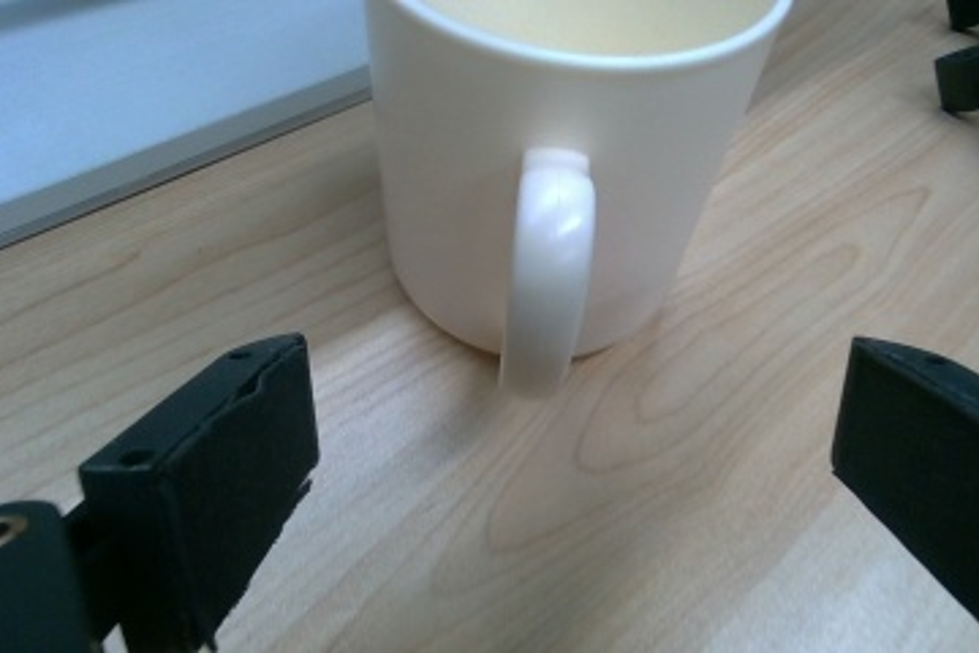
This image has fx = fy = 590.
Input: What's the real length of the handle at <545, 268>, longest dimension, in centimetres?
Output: about 4.2 cm
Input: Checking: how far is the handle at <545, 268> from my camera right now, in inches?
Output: about 3.4 in
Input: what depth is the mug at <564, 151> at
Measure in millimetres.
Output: about 100 mm
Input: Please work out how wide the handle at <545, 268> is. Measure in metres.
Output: about 0.012 m
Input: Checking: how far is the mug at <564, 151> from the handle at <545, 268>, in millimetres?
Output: about 24 mm
